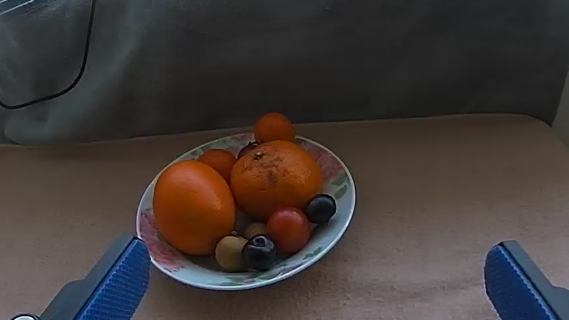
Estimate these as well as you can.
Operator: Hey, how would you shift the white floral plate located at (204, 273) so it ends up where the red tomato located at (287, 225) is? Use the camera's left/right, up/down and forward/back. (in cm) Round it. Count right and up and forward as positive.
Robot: [+6, +4, +1]
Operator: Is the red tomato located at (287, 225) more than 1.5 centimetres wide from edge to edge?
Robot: Yes
